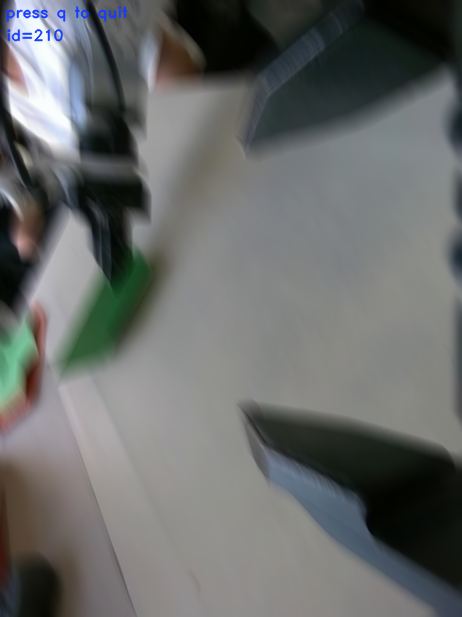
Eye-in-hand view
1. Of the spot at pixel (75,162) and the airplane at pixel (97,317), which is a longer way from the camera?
The airplane at pixel (97,317).
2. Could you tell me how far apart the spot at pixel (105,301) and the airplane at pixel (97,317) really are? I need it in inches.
0.6in.
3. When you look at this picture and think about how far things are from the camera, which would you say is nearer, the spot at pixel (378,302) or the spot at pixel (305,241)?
The spot at pixel (378,302).
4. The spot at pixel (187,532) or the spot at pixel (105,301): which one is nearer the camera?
The spot at pixel (187,532).
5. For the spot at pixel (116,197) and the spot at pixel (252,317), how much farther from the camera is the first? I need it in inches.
2.9in.
